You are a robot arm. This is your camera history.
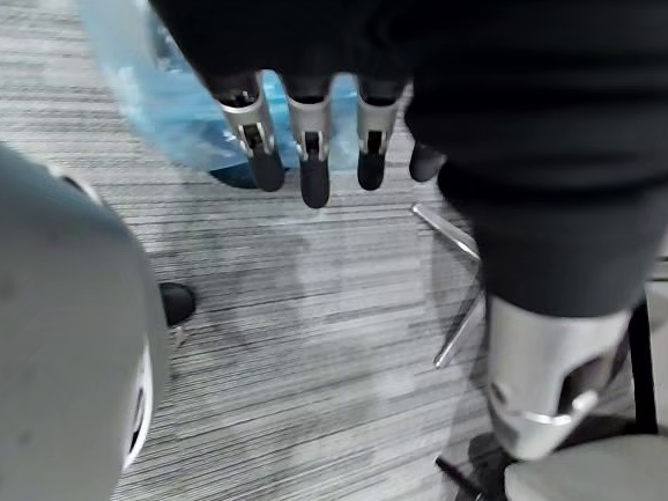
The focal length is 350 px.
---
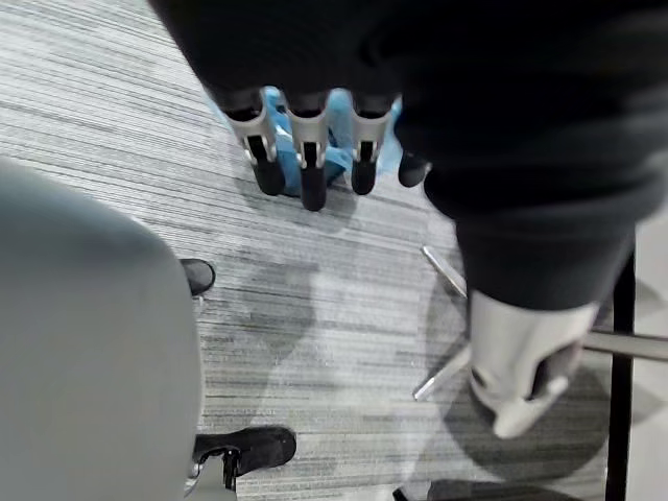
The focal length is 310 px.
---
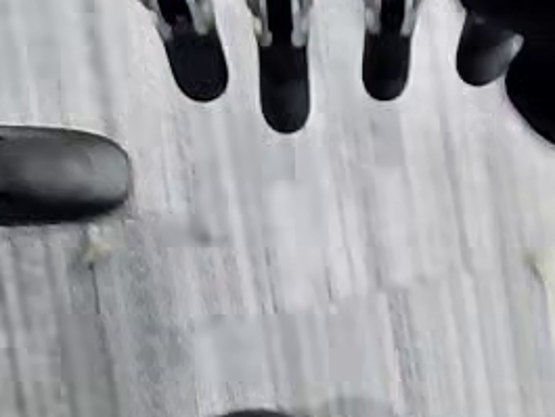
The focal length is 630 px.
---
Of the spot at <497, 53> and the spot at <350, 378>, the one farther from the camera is the spot at <350, 378>.
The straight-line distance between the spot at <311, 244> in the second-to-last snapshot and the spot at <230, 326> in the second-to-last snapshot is 8.1 inches.
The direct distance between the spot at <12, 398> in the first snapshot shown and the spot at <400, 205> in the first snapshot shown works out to 24.6 inches.
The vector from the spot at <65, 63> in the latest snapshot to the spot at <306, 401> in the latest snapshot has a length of 13.0 inches.
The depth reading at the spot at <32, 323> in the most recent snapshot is 18.9 inches.
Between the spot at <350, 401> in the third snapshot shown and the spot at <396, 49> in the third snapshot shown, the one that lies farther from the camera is the spot at <350, 401> in the third snapshot shown.
